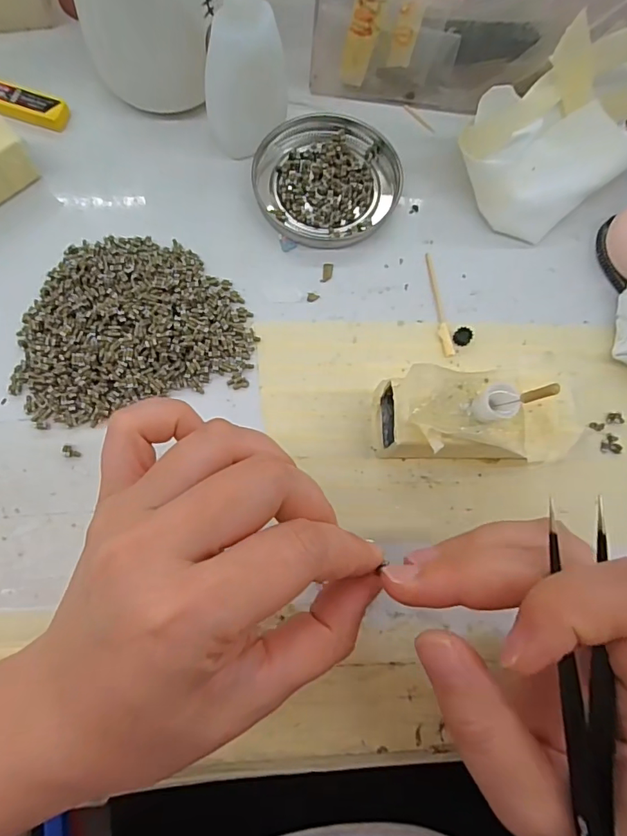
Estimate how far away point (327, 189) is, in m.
0.264
